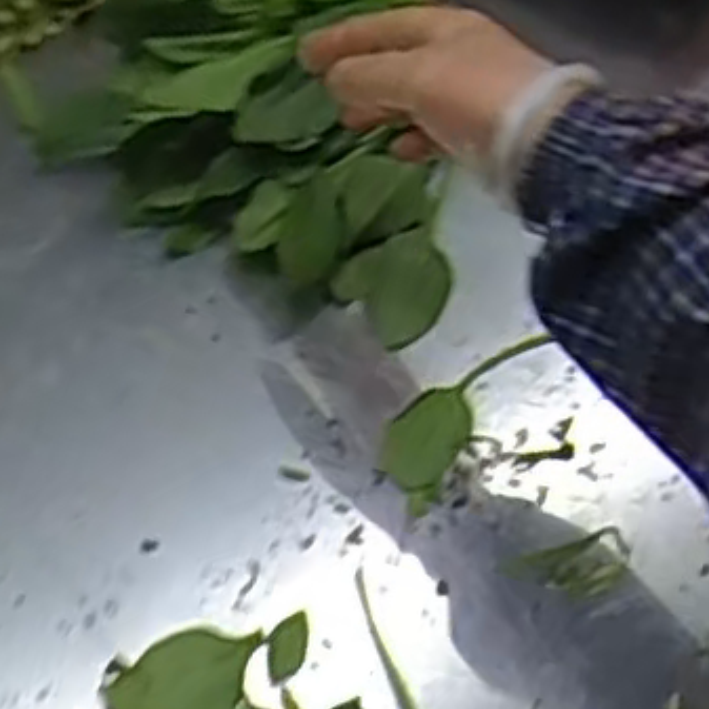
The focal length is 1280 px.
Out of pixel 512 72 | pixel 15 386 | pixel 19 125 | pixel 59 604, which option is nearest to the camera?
pixel 512 72

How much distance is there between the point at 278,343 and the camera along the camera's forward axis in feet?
2.160

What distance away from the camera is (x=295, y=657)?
1.850 ft

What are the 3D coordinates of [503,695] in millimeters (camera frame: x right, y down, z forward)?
(63, 144, 561)

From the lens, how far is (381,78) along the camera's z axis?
512mm

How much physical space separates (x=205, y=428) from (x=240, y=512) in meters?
0.049

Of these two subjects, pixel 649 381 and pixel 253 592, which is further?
pixel 253 592

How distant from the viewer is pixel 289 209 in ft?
2.147

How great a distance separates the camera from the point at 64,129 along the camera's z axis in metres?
0.709

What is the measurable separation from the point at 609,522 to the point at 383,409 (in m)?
0.118

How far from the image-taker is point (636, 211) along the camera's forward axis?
1.486 feet

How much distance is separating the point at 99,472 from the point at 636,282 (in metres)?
0.274

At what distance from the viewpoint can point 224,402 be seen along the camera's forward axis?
0.634 metres

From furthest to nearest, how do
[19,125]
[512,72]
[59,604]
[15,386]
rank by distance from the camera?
[19,125]
[15,386]
[59,604]
[512,72]

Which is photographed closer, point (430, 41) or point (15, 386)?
point (430, 41)

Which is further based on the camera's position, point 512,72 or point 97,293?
point 97,293

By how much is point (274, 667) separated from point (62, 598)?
0.100m

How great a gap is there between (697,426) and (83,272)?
334 millimetres

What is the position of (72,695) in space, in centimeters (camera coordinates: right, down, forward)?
(-12.0, 14.5, 54.4)

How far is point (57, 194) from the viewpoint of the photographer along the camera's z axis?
70.3cm

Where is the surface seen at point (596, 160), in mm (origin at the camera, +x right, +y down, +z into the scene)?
(85, -69, 458)

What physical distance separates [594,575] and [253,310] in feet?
0.699

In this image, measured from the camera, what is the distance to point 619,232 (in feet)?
1.508
